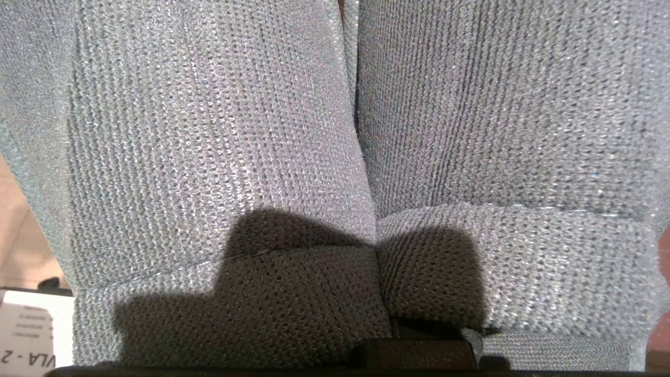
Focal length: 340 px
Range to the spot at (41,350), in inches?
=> I'd estimate 15.1in.
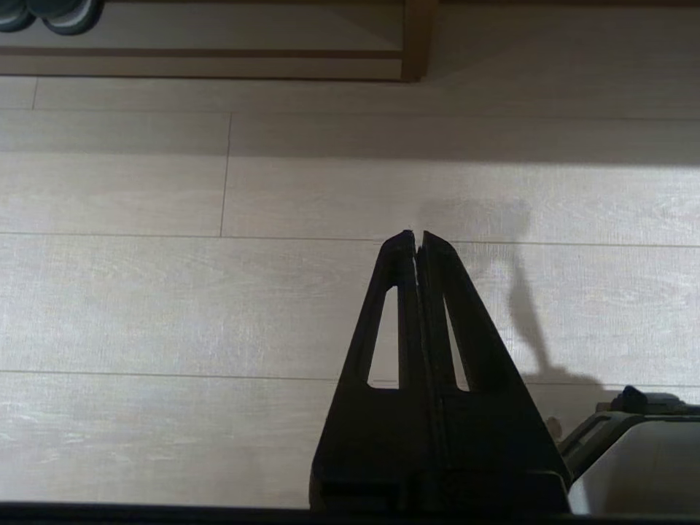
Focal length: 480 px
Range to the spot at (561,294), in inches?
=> I'd estimate 25.6in.
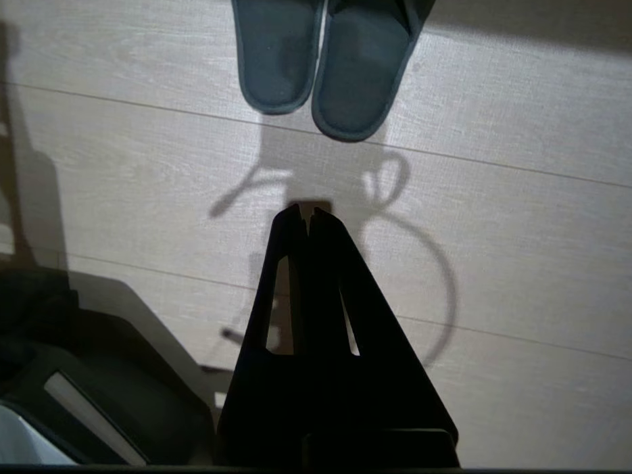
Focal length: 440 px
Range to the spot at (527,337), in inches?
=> I'd estimate 21.2in.
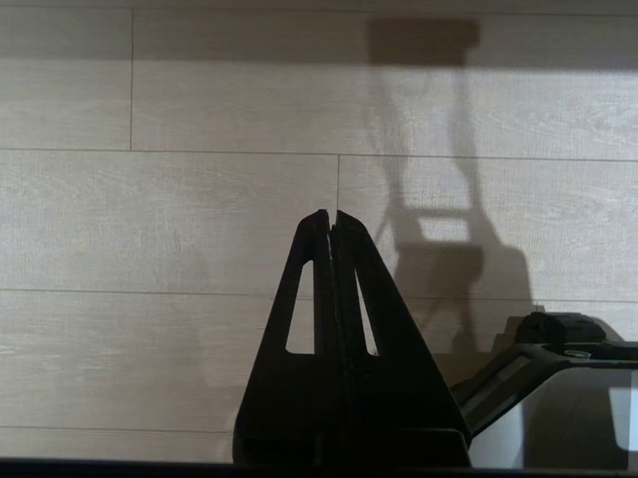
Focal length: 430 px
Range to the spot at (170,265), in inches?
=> I'd estimate 23.1in.
